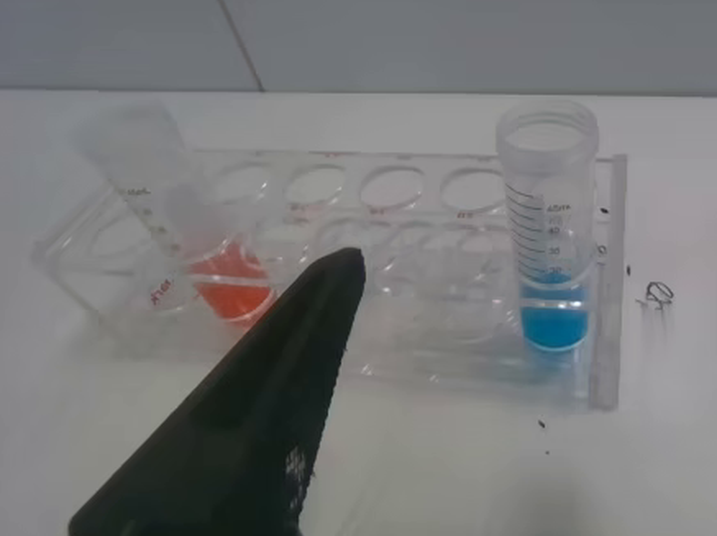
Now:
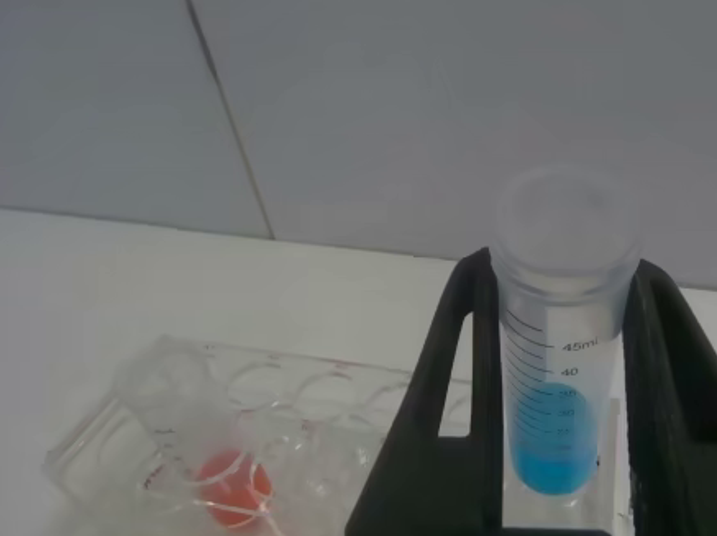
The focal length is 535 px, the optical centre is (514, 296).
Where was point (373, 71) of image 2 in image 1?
out of view
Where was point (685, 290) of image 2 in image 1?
[701, 100]
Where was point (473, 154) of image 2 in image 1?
out of view
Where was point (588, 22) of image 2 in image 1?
out of view
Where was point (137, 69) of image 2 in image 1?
out of view
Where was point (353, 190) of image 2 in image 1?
[336, 18]
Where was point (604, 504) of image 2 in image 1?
[616, 289]
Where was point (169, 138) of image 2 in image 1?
out of view
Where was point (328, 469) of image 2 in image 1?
hidden
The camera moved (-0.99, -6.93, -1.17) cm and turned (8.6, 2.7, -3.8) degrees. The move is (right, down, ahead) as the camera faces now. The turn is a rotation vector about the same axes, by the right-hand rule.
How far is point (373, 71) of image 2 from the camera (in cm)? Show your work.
Match in image 1: out of view, so can't triangulate
Depth by eye ≈ 35.2 cm
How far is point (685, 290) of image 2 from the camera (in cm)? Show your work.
Match in image 1: (701, 100)
Lens distortion: small
Corrected for the turn = (701, 100) rotated by (-8.6, -2.7, 3.8) degrees = (676, 200)
Parallax in y = 200 - 290 = -90 px
Pixels from centre = 200 - 296 = -96 px
Depth = (focal length × move down - pixels from centre × move ahead) / parallax = (535 × (-6.93) - (-96) × (-1.17)) / (-90) = (-3707.55 - 112.32) / (-90) = -3819.87 / (-90) = 42.4 cm
